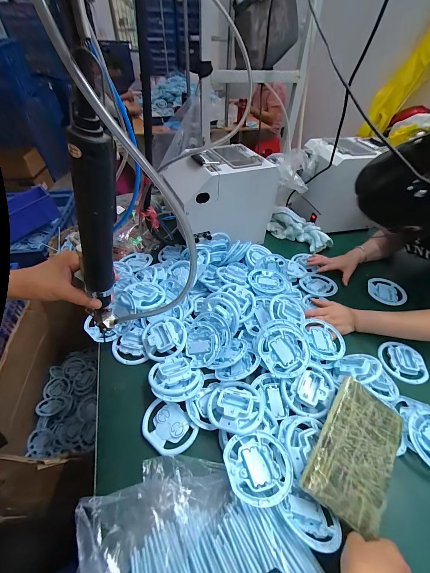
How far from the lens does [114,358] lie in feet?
1.823

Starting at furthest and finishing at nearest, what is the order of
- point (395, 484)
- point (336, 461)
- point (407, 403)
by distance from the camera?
point (407, 403), point (395, 484), point (336, 461)

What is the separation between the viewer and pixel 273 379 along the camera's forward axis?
20.09 inches

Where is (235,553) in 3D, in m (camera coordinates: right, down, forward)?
(0.027, 0.357, 0.328)

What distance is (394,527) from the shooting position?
40.9cm

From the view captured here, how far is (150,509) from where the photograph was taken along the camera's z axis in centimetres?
36.9

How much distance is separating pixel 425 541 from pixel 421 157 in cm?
62.8

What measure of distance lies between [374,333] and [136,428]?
0.610 m

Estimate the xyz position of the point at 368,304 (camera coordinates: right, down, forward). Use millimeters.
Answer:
(442, 53, 707)

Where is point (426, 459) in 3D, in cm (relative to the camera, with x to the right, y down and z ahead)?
(36.4, 29.8, 42.2)

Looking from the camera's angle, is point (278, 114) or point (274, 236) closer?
point (274, 236)

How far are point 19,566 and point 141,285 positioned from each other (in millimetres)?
688

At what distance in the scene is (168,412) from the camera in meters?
0.472

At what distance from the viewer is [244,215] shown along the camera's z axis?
86.9 cm

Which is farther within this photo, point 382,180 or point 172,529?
point 382,180

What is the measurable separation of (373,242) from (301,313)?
1.398 ft

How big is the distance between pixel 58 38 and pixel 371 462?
24.69 inches

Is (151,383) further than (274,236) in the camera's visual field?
No

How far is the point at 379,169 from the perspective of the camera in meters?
0.479

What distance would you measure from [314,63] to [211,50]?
3.859ft

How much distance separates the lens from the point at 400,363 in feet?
1.815

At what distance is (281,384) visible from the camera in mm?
496

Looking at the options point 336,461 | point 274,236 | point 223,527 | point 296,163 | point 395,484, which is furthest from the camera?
point 274,236
